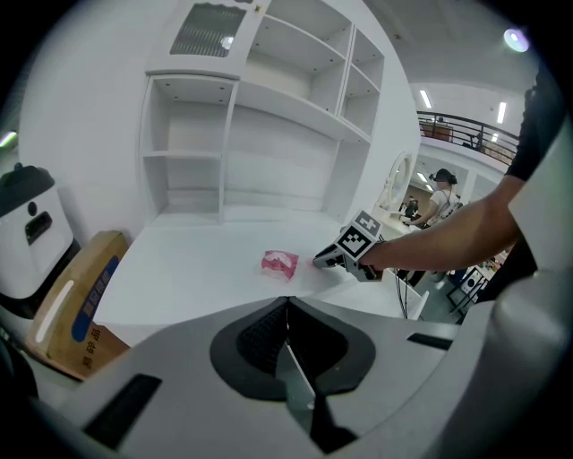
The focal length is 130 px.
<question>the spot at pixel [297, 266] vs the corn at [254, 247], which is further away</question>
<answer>Can't see any corn.</answer>
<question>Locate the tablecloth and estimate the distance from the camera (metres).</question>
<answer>Not in the image.</answer>
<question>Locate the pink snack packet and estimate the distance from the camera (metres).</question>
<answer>[280, 263], 0.328 meters</answer>
